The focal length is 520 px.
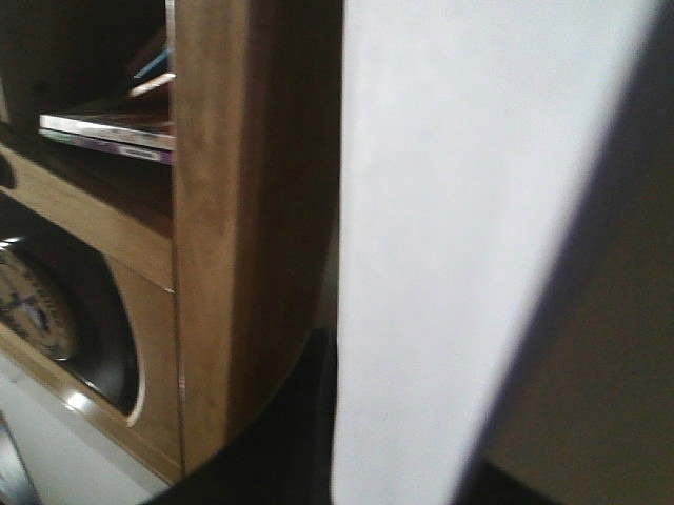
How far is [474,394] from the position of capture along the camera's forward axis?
0.06 meters

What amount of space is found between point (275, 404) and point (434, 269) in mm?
38

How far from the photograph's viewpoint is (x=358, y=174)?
0.214 feet

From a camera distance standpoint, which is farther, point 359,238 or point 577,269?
point 577,269

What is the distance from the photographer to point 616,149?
0.06 meters

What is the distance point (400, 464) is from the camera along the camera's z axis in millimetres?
67

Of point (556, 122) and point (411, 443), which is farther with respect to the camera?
point (411, 443)

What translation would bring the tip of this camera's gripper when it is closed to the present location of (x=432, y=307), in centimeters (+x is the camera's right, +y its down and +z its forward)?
(1.1, -2.2, -5.7)

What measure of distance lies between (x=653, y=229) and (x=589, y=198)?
0.666 ft

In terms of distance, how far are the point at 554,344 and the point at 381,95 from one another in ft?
0.89

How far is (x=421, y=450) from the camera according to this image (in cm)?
7.3

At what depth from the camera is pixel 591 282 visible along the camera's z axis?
0.861ft

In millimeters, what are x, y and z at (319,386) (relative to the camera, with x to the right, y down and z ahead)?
(-3, 25, 89)

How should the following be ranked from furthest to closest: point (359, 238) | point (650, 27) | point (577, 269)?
point (577, 269), point (359, 238), point (650, 27)

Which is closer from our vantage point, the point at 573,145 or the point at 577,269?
the point at 573,145

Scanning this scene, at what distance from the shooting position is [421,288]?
2.51 inches

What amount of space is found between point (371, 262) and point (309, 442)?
0.03m

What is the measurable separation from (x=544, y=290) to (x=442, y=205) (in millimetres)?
15

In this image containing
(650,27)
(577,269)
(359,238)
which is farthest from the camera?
(577,269)

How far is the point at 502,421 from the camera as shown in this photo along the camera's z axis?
0.34 metres

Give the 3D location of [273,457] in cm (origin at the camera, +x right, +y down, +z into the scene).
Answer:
(-0.8, 2.8, 6.9)

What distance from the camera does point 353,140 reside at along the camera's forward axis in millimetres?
65

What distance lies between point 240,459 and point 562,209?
1.95 inches

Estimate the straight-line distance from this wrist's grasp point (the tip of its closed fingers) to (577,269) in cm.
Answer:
13.1

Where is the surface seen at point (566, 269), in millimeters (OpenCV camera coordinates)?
(28, 4, 66)

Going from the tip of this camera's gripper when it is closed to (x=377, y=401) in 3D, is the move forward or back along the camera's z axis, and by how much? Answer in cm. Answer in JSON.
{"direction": "back", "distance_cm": 3.5}
